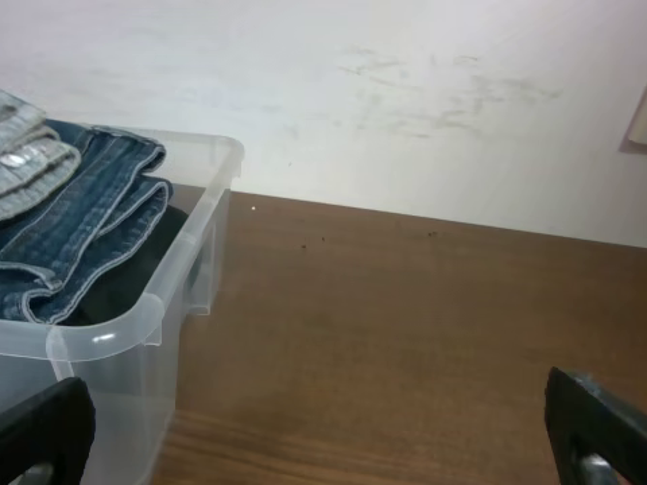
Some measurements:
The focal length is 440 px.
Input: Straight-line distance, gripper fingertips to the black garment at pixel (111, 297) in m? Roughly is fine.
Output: 0.19
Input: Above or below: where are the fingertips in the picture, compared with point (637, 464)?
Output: above
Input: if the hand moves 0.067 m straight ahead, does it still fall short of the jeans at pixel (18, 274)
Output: yes
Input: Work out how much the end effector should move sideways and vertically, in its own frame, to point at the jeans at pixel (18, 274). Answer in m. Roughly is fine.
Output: left by 0.15, down by 0.04
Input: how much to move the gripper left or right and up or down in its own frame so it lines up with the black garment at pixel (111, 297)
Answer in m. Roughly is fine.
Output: left by 0.11, down by 0.06
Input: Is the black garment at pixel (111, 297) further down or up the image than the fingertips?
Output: up
